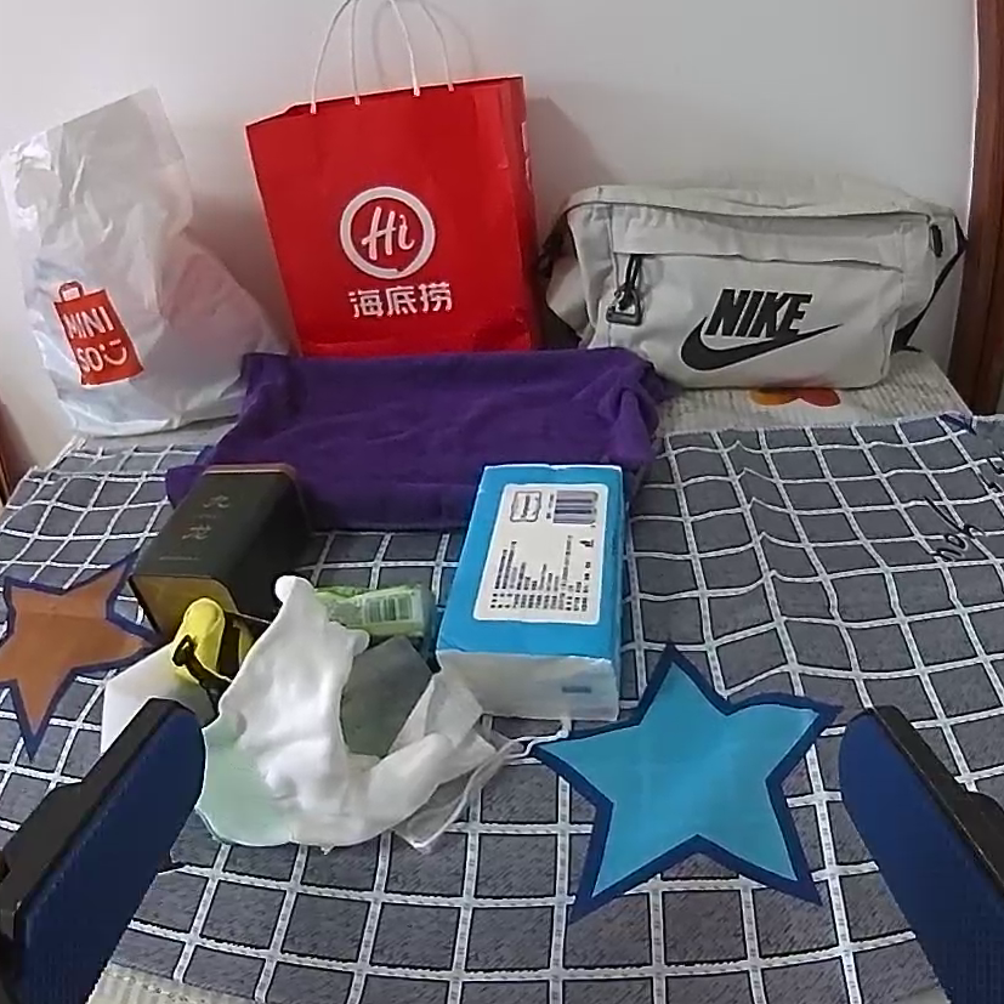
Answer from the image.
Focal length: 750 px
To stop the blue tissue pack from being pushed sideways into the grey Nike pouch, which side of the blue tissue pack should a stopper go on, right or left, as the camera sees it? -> right
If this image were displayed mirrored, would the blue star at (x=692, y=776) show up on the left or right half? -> left
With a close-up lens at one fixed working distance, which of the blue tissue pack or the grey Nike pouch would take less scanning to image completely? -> the blue tissue pack
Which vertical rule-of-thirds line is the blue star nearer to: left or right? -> right
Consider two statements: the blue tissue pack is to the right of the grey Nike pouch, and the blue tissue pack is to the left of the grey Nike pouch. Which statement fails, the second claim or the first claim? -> the first claim
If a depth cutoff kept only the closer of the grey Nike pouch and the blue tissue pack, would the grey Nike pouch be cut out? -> yes
